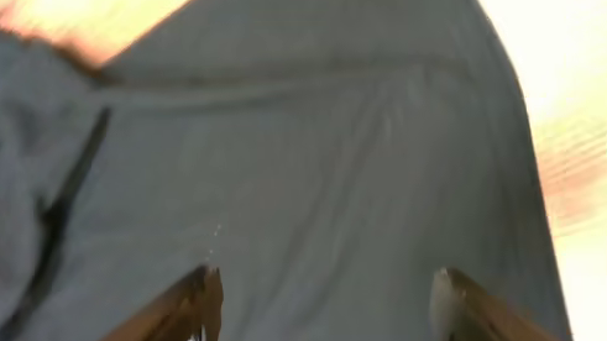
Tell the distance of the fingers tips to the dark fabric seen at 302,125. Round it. 21 cm
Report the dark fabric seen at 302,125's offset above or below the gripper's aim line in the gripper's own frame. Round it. 4 cm down
